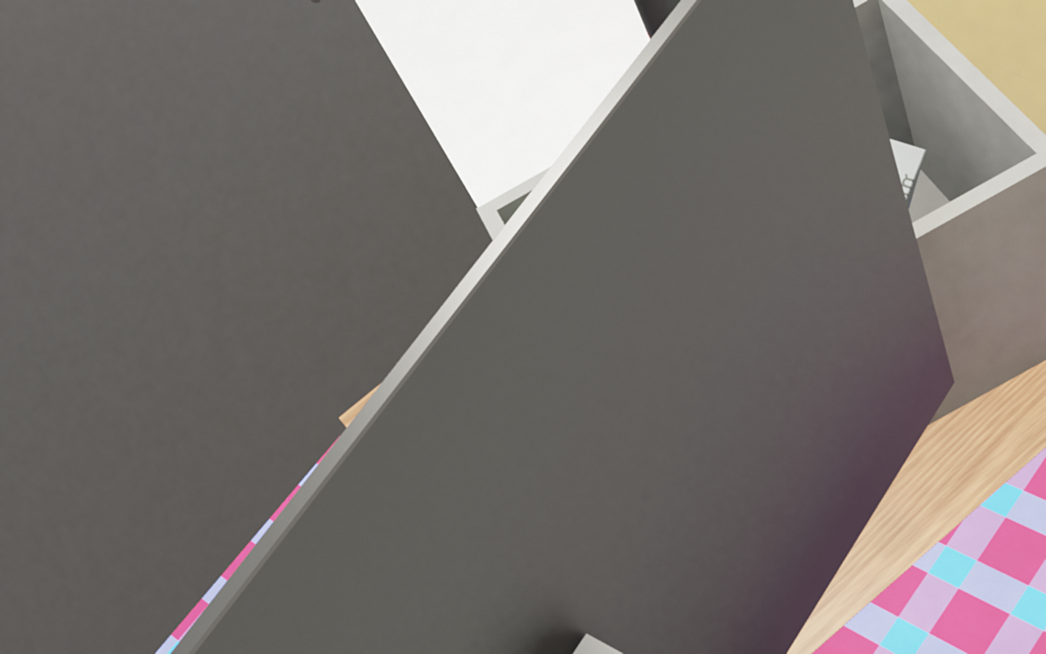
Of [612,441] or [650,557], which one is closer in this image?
[612,441]

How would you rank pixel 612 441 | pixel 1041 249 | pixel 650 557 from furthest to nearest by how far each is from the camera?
1. pixel 1041 249
2. pixel 650 557
3. pixel 612 441

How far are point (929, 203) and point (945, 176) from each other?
0.03 meters

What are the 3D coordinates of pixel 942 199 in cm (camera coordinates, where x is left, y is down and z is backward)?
(-29.4, -9.0, -104.3)

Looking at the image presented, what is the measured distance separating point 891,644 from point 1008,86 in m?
0.73

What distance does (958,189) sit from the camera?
1.00 meters

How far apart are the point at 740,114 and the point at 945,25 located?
89.6cm

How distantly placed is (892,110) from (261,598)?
686mm

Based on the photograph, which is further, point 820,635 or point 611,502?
point 820,635

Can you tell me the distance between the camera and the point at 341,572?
1.618ft

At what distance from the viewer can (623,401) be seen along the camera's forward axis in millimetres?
590

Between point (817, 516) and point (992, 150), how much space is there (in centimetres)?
27.7

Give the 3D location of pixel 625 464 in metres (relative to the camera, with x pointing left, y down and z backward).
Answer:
(-0.042, 0.056, -0.606)

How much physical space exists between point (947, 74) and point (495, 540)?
49.3cm

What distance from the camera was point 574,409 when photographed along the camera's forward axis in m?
0.57

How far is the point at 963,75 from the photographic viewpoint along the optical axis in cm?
87.8

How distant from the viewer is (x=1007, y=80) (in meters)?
1.41

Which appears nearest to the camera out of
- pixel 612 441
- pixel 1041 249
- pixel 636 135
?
pixel 636 135

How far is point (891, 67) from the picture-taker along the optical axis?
3.254 ft

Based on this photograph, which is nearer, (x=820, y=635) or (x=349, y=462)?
(x=349, y=462)

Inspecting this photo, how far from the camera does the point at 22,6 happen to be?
1158mm

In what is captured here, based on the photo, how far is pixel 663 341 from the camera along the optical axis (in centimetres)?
59.9

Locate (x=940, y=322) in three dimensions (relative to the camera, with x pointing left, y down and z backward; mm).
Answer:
(-247, -3, -877)
